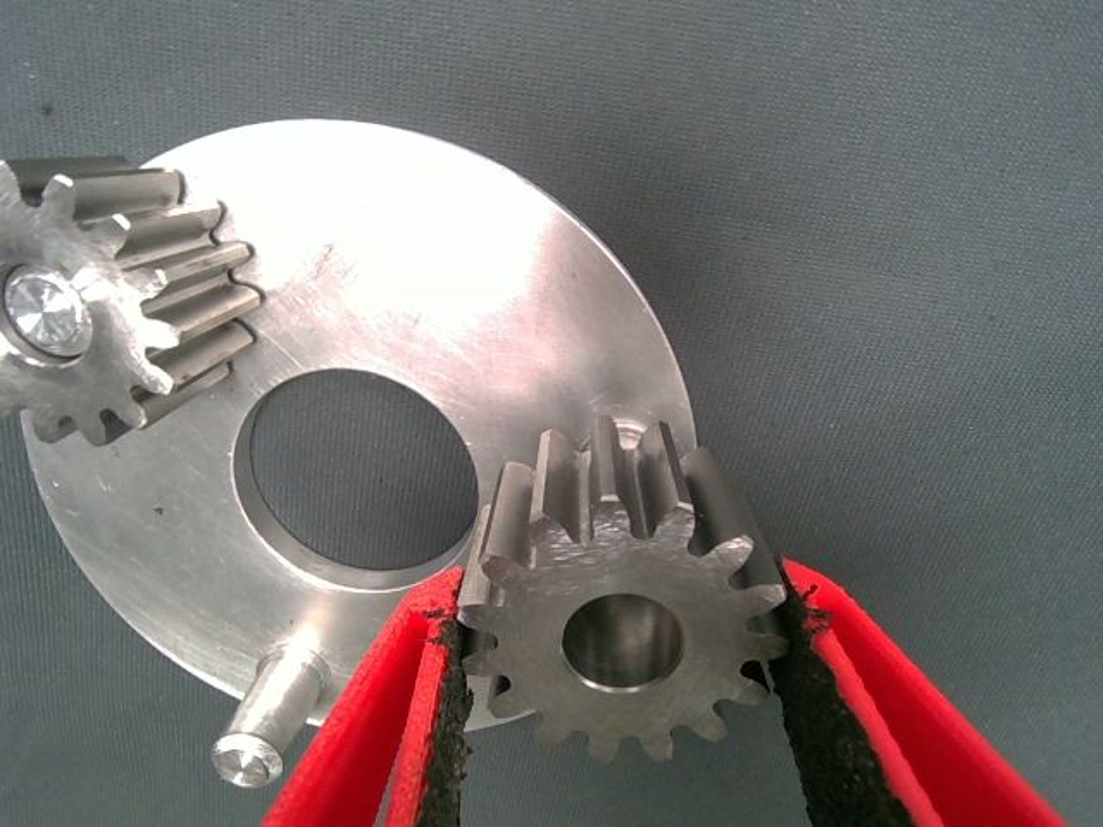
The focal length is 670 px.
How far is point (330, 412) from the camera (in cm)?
13.5
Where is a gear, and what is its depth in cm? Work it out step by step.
Location: (633, 586)
Endpoints: (462, 593), (780, 583)
Size in pixels = √((780 − 462)² + (593 − 583)²) = 318 px
Physical size ≈ 3.8 cm
Distance = focal length × physical size ÷ size in pixels = 670 × 3.8 ÷ 318 = 8.0 cm
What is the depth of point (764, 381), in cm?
12.8
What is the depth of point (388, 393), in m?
0.132
